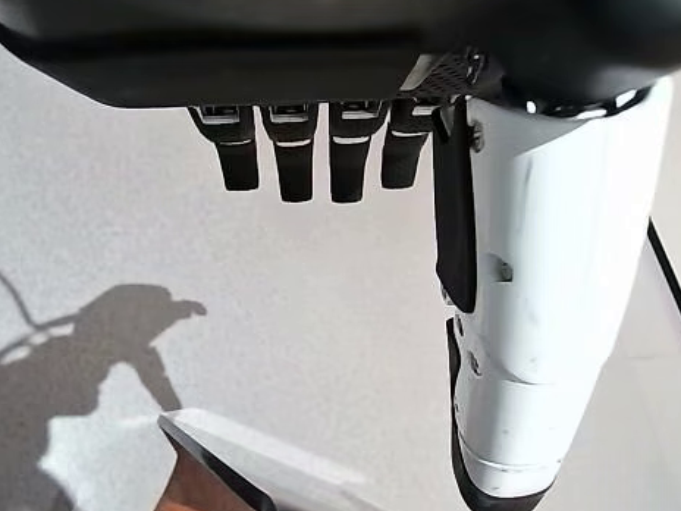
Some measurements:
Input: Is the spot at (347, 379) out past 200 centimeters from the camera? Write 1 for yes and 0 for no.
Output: 0
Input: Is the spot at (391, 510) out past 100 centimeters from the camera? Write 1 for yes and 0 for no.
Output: 0
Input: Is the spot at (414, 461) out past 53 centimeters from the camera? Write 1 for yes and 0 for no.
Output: 1
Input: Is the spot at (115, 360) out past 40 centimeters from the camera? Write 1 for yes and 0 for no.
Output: 1
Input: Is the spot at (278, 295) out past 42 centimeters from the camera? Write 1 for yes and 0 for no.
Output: 1
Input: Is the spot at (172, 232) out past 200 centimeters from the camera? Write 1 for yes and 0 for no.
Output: 0
